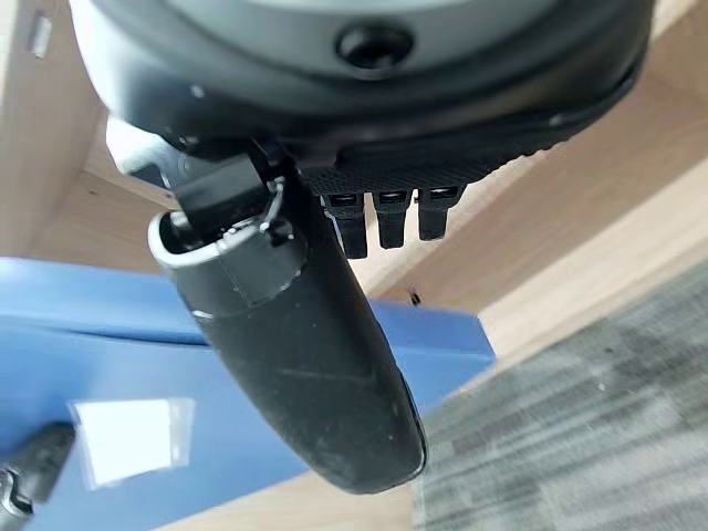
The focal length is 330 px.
Would you say the spot at pixel (498, 437) lies more than 100 centimetres from where the camera is?
Options: No | Yes
No

what depth is the spot at pixel (4, 389) at
Options: 18 centimetres | 9 centimetres
18 centimetres

Does the spot at pixel (478, 158) fall at a range of less than 4.8 centimetres from the camera?
Options: No | Yes
No

